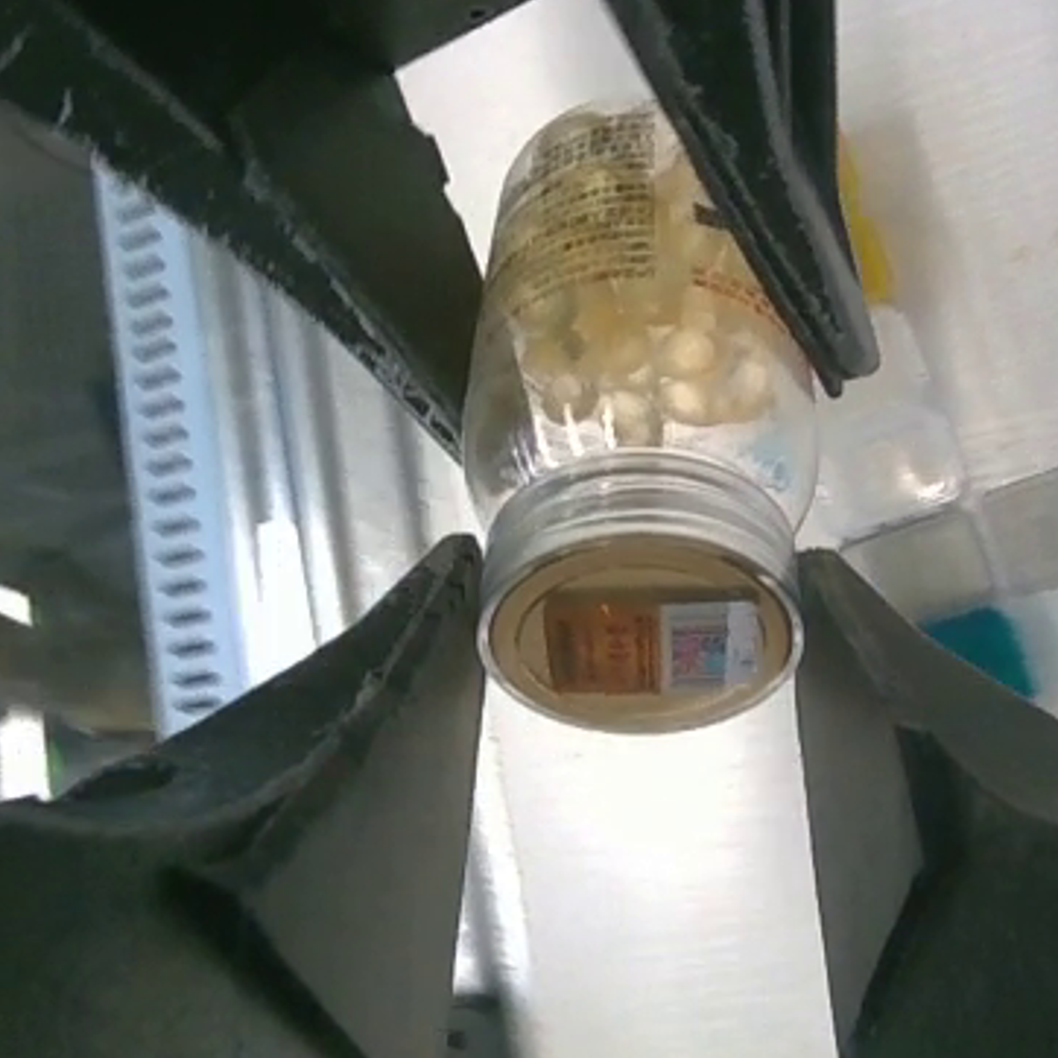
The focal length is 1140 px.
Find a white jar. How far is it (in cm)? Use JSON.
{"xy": [641, 390], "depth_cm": 14.4}
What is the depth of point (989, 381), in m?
0.32
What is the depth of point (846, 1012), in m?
0.11
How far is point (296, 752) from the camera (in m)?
0.08
